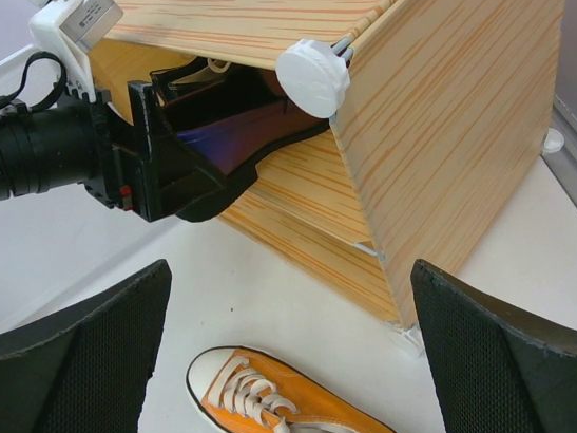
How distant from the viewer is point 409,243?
1.069 ft

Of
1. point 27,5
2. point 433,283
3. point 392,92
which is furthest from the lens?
point 27,5

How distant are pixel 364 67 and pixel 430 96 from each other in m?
0.080

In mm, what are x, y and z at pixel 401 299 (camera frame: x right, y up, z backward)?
(98, -71, -355)

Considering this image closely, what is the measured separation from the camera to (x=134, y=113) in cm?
28.2

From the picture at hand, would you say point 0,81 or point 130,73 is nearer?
point 0,81

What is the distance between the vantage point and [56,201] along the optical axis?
546 millimetres

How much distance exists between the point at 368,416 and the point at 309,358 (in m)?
0.100

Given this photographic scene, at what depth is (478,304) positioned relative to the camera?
3.94 inches

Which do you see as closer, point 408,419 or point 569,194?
point 408,419

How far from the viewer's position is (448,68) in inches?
10.52

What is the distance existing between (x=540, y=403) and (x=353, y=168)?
17.3 centimetres

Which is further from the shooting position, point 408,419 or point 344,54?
point 408,419

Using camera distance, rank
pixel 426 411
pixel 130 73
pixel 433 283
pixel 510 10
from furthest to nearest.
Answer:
pixel 130 73
pixel 426 411
pixel 510 10
pixel 433 283

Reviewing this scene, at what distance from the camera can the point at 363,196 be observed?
252 millimetres

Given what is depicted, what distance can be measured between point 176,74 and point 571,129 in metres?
0.498

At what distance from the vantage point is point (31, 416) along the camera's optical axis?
0.235 ft

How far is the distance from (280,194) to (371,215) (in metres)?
0.143

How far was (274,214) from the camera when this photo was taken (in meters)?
0.577

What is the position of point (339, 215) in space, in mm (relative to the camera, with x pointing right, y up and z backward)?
(43, 1, -349)

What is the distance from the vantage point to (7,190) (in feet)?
0.851

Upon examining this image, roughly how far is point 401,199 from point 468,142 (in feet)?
0.311

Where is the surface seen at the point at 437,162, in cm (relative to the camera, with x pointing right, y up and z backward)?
(11.2, 4.1, -30.7)
